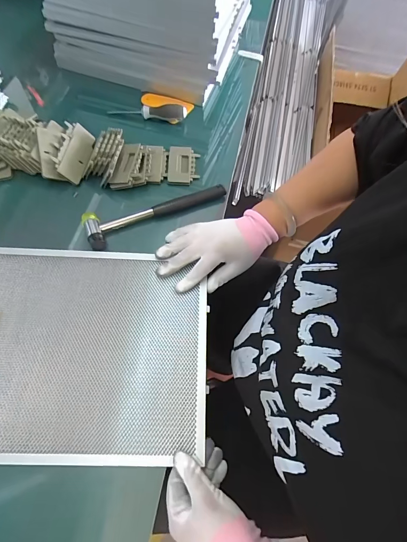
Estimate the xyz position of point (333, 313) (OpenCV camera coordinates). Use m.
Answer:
(0.118, 0.038, 0.273)

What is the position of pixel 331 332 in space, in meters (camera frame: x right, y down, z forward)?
(0.115, 0.056, 0.272)

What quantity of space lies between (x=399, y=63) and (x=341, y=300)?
1.390 meters

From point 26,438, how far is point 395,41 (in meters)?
1.619

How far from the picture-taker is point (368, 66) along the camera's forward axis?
120.0 cm

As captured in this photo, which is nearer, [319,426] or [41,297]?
[319,426]

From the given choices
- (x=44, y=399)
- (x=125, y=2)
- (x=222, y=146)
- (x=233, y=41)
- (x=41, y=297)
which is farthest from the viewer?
(x=222, y=146)

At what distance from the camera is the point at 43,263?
0.453 metres

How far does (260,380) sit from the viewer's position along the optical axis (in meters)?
0.303

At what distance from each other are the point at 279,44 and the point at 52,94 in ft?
3.444

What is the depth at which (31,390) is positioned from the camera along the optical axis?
14.98 inches

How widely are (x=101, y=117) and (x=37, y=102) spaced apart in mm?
945

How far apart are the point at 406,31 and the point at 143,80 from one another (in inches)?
44.21

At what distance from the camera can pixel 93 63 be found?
0.627 metres

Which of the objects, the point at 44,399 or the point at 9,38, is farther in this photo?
the point at 9,38

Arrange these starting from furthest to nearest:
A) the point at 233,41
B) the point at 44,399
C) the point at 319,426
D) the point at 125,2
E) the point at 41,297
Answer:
the point at 233,41 → the point at 125,2 → the point at 41,297 → the point at 44,399 → the point at 319,426

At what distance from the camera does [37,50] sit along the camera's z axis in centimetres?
100.2

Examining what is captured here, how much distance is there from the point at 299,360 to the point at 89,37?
686 millimetres

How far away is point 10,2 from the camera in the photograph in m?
0.848

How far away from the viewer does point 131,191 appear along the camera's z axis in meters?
0.539

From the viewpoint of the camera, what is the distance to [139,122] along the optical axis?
730 millimetres

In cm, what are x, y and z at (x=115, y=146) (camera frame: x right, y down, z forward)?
(-15.2, -21.4, 52.0)

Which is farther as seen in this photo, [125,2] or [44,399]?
[125,2]
